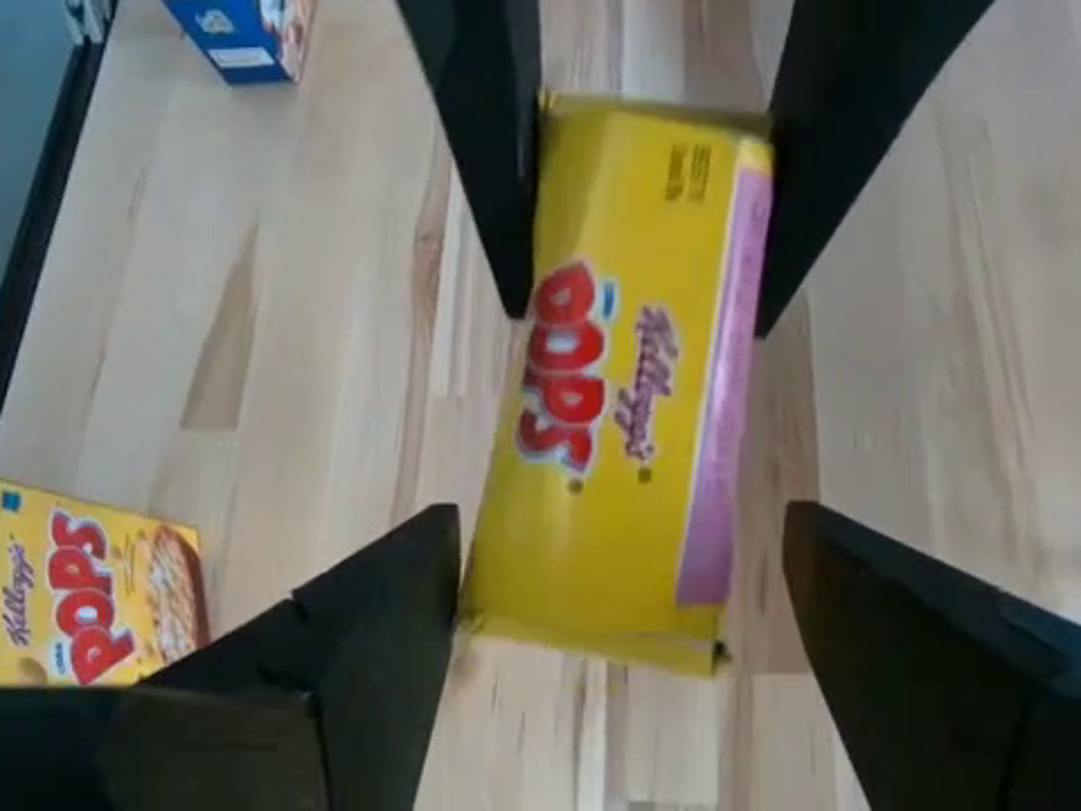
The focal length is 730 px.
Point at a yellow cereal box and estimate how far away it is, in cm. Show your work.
Location: (600, 573)
Opposite edges: (588, 650), (658, 107)
Size in pixels = √((658 - 588)² + (650 - 107)²) = 547 px
Real size ≈ 6.8 cm
Distance = focal length × real size / size in pixels = 730 × 6.8 / 547 = 9.1 cm
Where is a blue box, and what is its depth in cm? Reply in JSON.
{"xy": [248, 32], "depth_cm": 38.2}
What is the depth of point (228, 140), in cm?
41.1
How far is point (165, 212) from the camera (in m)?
0.402
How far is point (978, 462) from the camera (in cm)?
30.5
